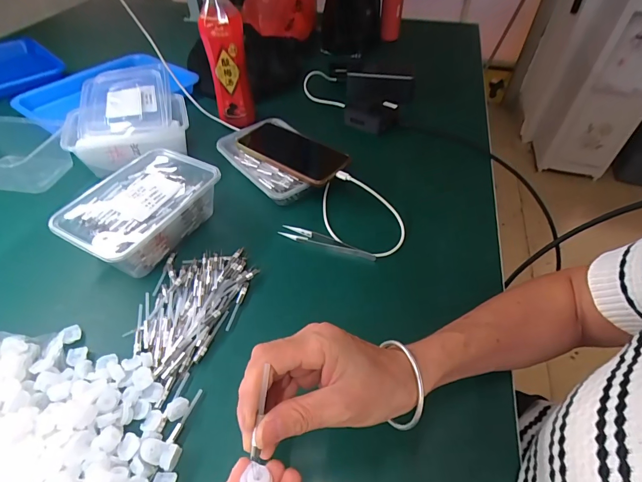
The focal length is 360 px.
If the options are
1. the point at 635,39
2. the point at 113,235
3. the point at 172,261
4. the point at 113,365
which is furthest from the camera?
the point at 635,39

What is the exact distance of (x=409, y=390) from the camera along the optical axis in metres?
0.244

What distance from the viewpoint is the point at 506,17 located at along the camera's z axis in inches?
84.41

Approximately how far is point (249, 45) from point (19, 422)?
81.6cm

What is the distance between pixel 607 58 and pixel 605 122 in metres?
0.294

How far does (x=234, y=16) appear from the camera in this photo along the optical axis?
52.4cm

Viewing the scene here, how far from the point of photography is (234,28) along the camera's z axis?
0.528 m

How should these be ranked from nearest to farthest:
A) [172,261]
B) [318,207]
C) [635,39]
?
[172,261] < [318,207] < [635,39]

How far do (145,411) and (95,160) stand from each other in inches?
15.03

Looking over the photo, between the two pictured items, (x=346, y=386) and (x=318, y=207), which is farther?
(x=318, y=207)

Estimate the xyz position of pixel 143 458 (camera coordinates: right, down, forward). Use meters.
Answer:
(-0.140, 0.172, 0.283)

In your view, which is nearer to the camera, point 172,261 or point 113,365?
point 113,365

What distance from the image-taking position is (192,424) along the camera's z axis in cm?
31.5

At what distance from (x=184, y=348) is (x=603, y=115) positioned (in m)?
2.008

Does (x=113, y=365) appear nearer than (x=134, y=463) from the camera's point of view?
No

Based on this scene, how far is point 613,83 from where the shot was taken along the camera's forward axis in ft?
4.971

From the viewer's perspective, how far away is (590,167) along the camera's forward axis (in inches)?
70.41

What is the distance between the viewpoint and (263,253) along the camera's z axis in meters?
0.444

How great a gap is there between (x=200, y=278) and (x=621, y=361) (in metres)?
0.375

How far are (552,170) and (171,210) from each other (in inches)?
79.76

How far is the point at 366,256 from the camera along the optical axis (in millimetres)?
436

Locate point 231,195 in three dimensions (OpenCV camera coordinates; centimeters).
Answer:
(-12.6, -6.4, 50.5)

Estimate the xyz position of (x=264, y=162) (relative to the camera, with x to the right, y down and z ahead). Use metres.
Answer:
(-0.081, -0.112, 0.515)
